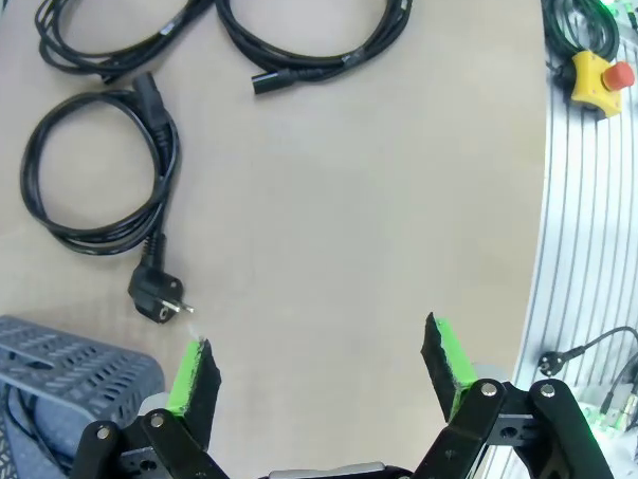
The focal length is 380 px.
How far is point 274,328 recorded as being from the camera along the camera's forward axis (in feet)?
0.97

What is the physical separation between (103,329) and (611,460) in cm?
60.0

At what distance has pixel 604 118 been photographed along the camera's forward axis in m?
0.44

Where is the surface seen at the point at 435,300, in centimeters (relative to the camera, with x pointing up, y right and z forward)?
(-5.0, 9.5, 30.1)

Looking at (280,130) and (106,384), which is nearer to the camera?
(106,384)

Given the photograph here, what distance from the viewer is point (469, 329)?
303 millimetres

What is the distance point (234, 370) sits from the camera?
0.30 metres

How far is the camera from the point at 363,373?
0.985 ft

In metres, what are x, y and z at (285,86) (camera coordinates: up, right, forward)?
(0.120, -0.027, 0.284)

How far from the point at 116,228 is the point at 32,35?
25.2 cm

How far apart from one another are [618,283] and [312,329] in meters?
0.49

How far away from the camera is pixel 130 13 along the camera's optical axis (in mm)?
283

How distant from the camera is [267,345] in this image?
29.7 cm

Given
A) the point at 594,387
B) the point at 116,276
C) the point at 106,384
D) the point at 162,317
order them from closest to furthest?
the point at 106,384 → the point at 162,317 → the point at 116,276 → the point at 594,387

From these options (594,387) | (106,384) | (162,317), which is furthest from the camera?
(594,387)

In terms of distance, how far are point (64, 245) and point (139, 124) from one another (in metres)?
0.13

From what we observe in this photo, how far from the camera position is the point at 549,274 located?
0.46m

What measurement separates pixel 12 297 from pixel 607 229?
0.75m

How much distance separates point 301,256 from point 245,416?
0.473ft

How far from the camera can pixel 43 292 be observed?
28.8 centimetres

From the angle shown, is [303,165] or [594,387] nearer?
[303,165]

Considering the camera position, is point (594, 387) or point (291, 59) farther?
point (594, 387)

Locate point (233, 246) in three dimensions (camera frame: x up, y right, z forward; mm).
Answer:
(-6, -67, 293)
